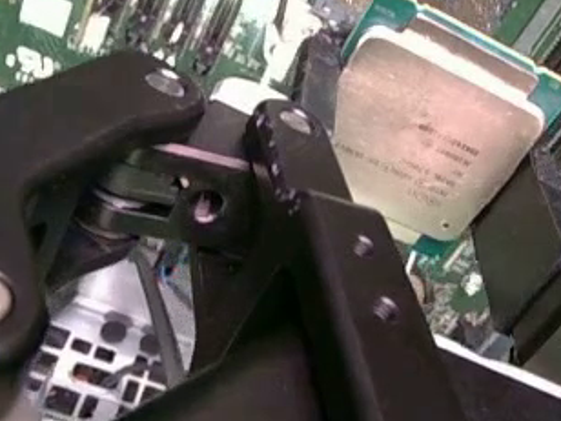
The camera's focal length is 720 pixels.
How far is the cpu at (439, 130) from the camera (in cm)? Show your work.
Physical size: about 4.2 cm
Edges: (341, 73), (513, 173)
Size in the image = sqrt((513 - 341)^2 + (173 - 73)^2) = 199 px
Depth = focal length * physical size / size in the image = 720 * 4.2 / 199 = 15.2 cm
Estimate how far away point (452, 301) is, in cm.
27.7
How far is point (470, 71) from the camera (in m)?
0.145
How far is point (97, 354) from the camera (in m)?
0.293
